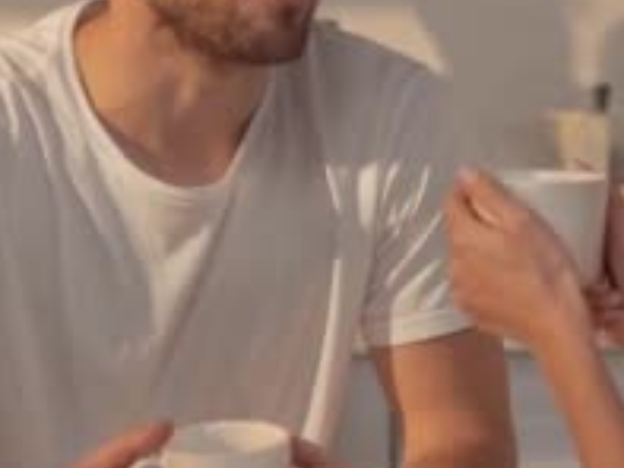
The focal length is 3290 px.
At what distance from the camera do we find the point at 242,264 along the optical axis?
2712 mm

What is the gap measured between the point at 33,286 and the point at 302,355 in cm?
25

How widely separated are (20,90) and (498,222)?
67cm

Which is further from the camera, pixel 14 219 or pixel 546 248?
pixel 14 219

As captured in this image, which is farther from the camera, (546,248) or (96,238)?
(96,238)

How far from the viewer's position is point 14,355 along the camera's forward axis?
8.67ft

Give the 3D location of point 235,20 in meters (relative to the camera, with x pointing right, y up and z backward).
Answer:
(-0.06, 0.17, -2.66)

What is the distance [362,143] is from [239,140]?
10 cm

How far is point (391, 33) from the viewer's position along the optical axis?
4211mm

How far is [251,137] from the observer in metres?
2.74

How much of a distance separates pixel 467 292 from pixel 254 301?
0.60m

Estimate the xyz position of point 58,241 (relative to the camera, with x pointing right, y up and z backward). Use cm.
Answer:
(-20, -1, -265)

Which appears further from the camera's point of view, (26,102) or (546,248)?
(26,102)

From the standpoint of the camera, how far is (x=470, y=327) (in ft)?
8.84

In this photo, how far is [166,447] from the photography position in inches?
83.8

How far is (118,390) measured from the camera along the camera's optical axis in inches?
106

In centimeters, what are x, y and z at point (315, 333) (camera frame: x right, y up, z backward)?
(0, -8, -275)

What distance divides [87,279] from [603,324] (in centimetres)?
56

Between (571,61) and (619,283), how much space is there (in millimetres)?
2067

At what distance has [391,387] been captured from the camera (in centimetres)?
274

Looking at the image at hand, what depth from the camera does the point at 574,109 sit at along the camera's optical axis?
429 centimetres
